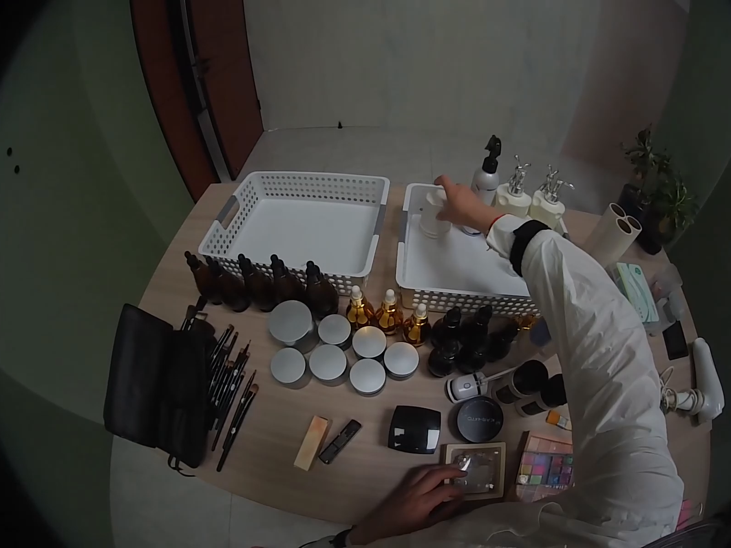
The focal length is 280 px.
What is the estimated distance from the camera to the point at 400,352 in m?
0.39

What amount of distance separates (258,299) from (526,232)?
42.3cm

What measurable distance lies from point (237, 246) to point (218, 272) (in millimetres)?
182

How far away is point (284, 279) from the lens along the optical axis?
41.5 cm

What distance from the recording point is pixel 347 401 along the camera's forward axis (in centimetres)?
38.8

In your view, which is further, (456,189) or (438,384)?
(456,189)

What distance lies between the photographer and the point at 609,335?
0.17 m

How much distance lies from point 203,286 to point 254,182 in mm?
289

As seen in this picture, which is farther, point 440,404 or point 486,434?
point 440,404

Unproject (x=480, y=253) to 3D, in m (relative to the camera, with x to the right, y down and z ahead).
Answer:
(0.228, -0.040, 0.527)

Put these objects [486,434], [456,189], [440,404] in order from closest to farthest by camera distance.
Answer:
[486,434]
[440,404]
[456,189]

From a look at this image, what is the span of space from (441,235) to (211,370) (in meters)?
0.50

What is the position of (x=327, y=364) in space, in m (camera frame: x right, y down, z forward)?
(-0.054, 0.127, 0.381)

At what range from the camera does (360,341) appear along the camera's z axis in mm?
411

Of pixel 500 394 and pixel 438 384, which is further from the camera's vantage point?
pixel 438 384

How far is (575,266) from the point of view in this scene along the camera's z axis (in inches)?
9.00

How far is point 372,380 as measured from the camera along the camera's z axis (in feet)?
1.22

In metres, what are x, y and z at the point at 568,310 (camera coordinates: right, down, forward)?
(0.189, 0.037, 0.213)

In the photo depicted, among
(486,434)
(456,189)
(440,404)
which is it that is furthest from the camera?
(456,189)

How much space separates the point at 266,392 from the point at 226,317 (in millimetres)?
165

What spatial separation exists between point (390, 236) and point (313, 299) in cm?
22.6

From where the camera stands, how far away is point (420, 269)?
1.686 feet

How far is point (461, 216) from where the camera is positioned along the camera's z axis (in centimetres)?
39.9
